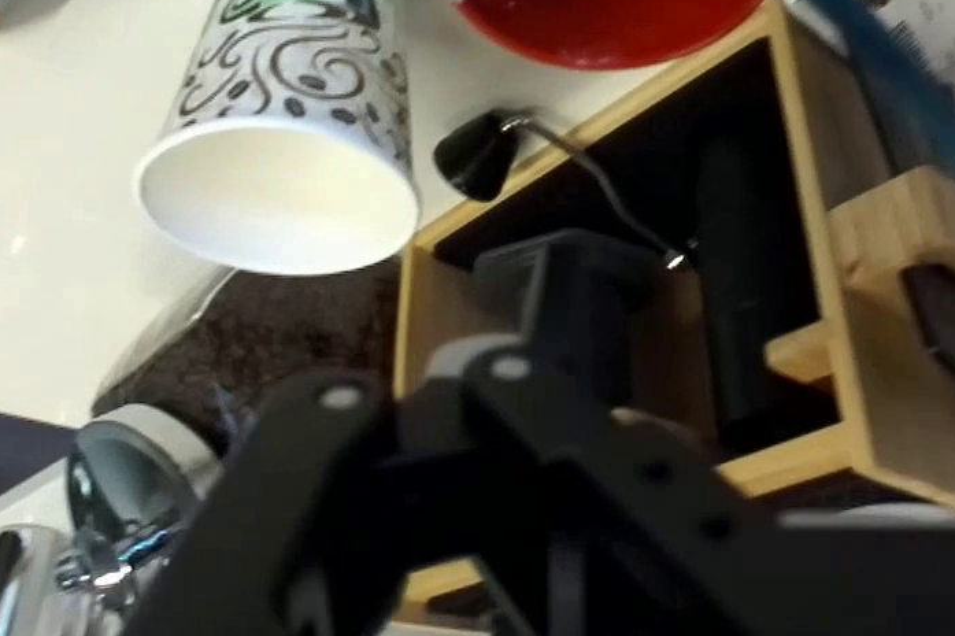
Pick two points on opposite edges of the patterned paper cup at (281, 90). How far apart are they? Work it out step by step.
Real size ~ 7.2 cm
Edge pixels: (176, 98), (407, 81)
Size in the image = sqrt((407 - 176)**2 + (98 - 81)**2) = 232 px
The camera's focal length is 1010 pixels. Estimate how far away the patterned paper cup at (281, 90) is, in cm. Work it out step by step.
Depth = focal length * real size / size in the image = 1010 * 7.2 / 232 = 31.3 cm
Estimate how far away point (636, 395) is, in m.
0.522
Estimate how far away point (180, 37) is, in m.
0.419
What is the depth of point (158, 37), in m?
0.419
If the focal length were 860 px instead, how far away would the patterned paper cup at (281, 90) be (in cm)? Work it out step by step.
Depth = focal length * real size / size in the image = 860 * 7.2 / 232 = 26.7 cm
